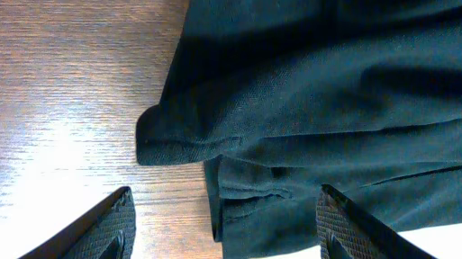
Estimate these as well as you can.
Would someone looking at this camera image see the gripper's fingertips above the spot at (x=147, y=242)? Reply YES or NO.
YES

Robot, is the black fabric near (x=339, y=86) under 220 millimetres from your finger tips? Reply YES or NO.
YES

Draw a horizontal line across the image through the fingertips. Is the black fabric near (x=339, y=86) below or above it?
above

